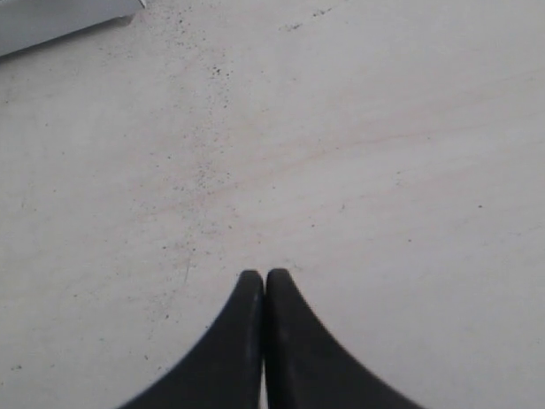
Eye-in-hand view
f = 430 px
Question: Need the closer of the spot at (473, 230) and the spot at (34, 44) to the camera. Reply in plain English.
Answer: The spot at (473, 230) and the spot at (34, 44) differ in depth, and the closer of them is the spot at (473, 230).

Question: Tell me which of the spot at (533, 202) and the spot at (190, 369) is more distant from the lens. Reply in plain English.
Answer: Between the spot at (533, 202) and the spot at (190, 369), the more distant from the lens is the spot at (533, 202).

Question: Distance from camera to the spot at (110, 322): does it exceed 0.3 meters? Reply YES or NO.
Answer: NO

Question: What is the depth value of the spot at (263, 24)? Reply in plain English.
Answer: Measured from the camera, the spot at (263, 24) is 0.222 meters away.

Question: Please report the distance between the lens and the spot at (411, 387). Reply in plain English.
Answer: Relative to the camera, the spot at (411, 387) sits at a depth of 0.168 meters.

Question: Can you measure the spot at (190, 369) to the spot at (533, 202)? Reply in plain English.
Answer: The actual distance between the spot at (190, 369) and the spot at (533, 202) is close to 0.160 meters.

